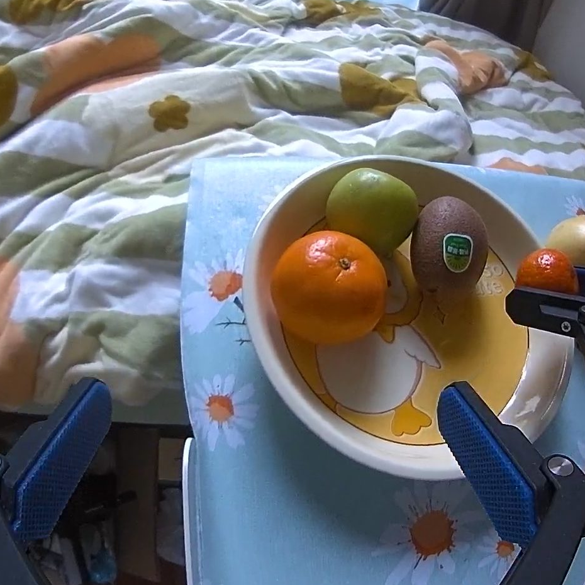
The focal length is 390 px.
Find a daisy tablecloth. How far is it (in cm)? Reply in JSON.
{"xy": [311, 547], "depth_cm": 15.1}
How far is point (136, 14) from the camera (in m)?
0.585
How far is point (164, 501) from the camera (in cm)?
57.8
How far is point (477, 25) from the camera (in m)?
1.110
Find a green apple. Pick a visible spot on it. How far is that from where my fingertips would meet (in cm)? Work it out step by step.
Where the fingertips would meet: pixel (275, 371), depth ≈ 13.1 cm
Green apple: pixel (372, 209), depth ≈ 20.1 cm
Forward = object depth − fingertip depth = 20.1 − 13.1 = 7.0 cm
Right of the fingertips ≈ 5.1 cm
Down from the fingertips ≈ -6.8 cm
Distance = √(forward² + right² + down²) = √(7.0² + 5.1² + (-6.8)²) = 11.0 cm
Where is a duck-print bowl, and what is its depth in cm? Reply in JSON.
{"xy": [547, 384], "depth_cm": 17.2}
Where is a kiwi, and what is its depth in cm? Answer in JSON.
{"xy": [448, 251], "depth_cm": 19.0}
